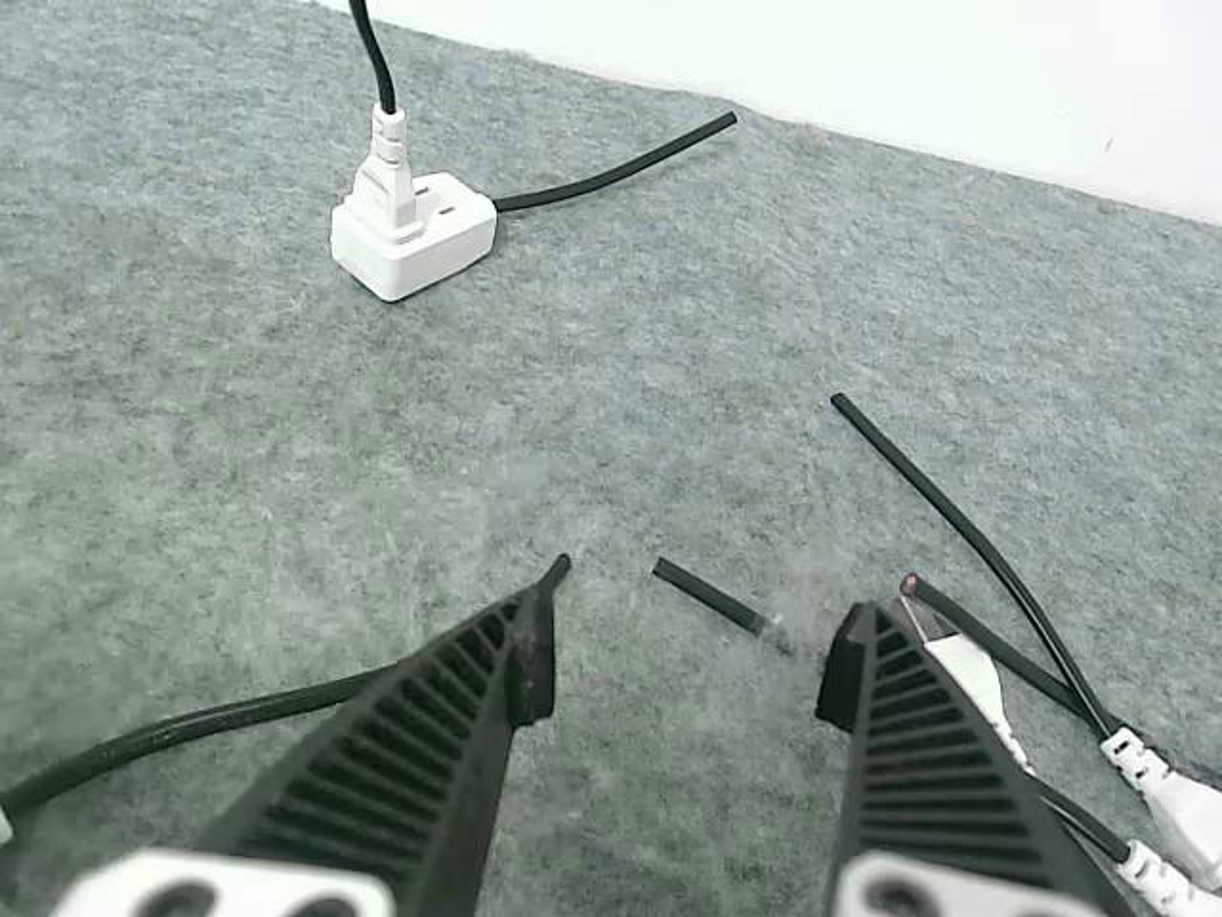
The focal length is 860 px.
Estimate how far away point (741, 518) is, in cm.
23.3
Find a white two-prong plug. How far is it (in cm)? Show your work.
Pixel: (405, 230)
Edge pixels: (344, 265), (435, 175)
Size in pixels = √((435 - 344)² + (265 - 175)²) = 128 px
Actual size ≈ 4.0 cm
Distance from the camera = focal length × actual size / size in pixels = 860 × 4.0 / 128 = 26.9 cm
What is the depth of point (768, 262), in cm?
30.5
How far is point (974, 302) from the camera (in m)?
0.313
